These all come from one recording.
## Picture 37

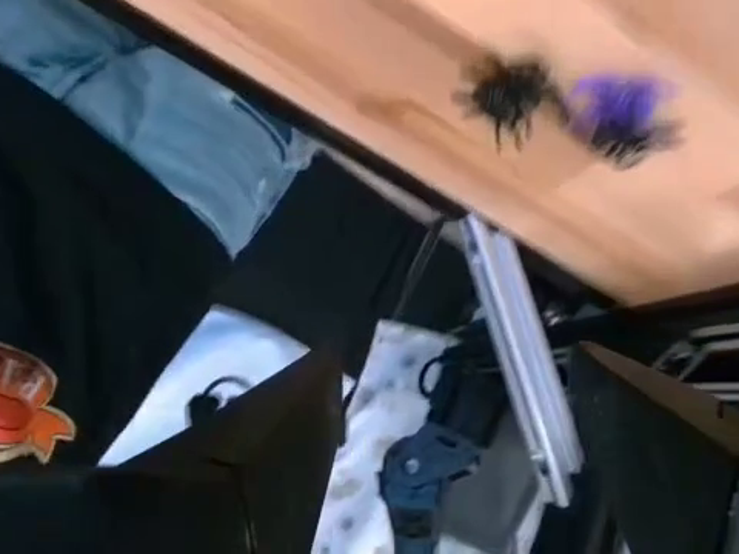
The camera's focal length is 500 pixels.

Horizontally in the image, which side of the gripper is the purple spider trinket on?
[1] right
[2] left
[1] right
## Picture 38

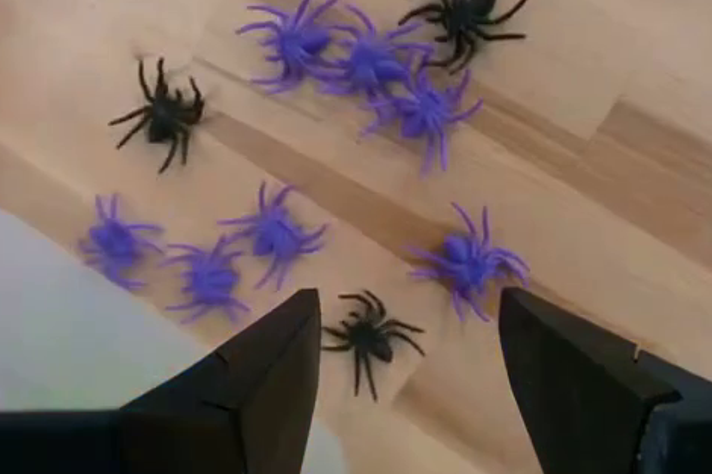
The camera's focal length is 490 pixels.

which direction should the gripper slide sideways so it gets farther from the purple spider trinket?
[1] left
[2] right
[2] right
